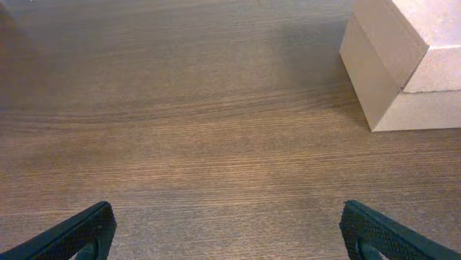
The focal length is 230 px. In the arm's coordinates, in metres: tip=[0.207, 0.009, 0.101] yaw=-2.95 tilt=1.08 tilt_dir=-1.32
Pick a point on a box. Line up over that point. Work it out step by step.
Box: pixel (400, 50)
Spot straight below the gripper: (244, 255)
Offset right in the picture ≈ 0.133 m
Offset up in the picture ≈ 0.130 m
Picture right, in the arm's axes = (cos(yaw), sin(yaw)) = (cos(-2.95), sin(-2.95)) = (-0.982, -0.190)
Picture up, in the arm's axes = (-sin(yaw), cos(yaw)) = (0.190, -0.982)
Move = offset right × picture right + offset up × picture up = 0.133 × (-0.982, -0.190) + 0.130 × (0.190, -0.982) = (-0.106, -0.153) m
New position = tip + move = (0.207, 0.009) + (-0.106, -0.153) = (0.101, -0.144) m
Distance to move = √((-0.106)² + (-0.153)²) = 0.186 m
Lined up before moving (within 0.02 m)? 0.186 ≥ 0.02, so no
